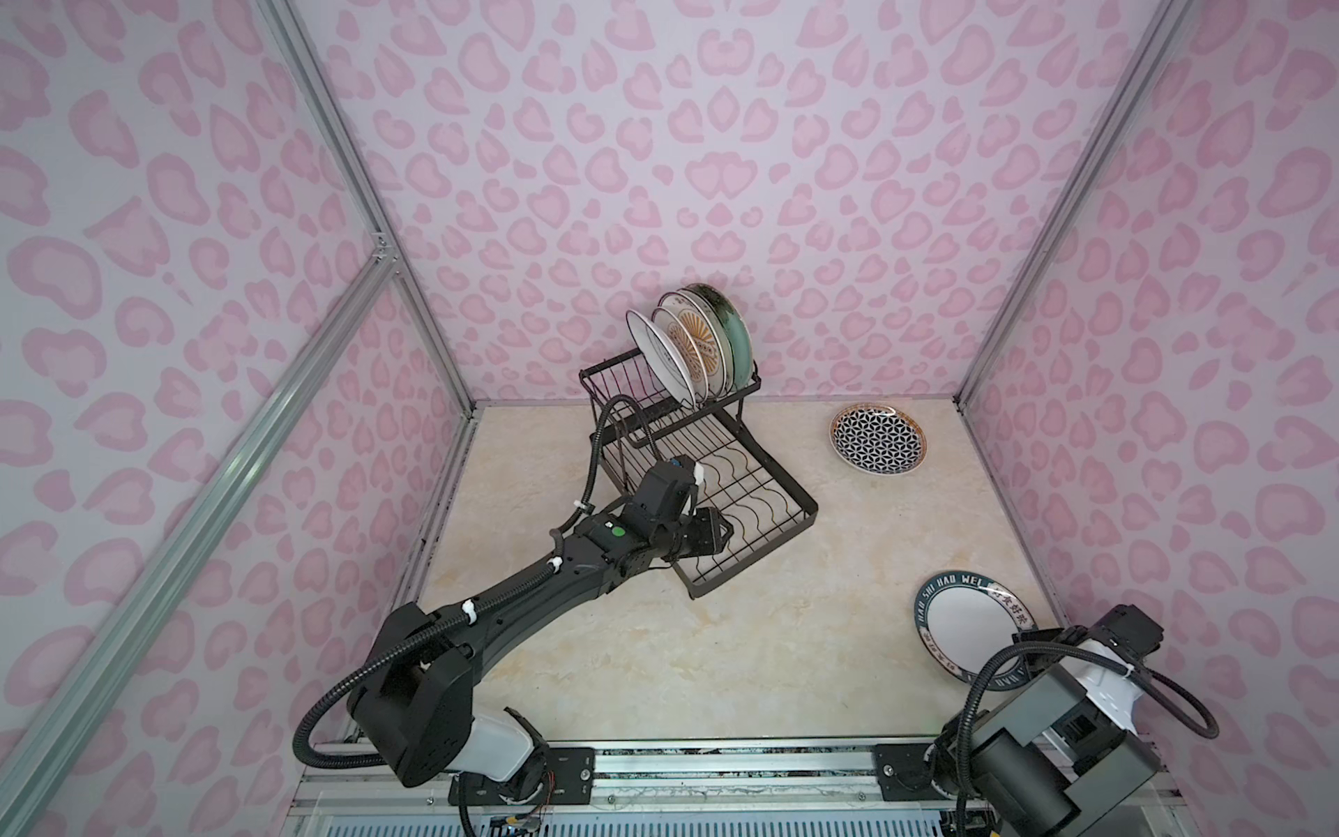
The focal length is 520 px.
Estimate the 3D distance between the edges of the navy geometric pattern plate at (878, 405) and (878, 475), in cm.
17.3
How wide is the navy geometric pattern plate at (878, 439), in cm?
20.3
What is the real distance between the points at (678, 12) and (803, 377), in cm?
72.3
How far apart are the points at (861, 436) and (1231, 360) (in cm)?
58.4
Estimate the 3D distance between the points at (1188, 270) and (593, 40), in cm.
89.4
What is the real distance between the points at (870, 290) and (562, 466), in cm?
73.1
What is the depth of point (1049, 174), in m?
0.88
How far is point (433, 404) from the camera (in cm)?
113.5
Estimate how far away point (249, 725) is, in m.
0.68
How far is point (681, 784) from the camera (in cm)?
74.6
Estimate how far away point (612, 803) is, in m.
0.72
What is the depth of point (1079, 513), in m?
0.93
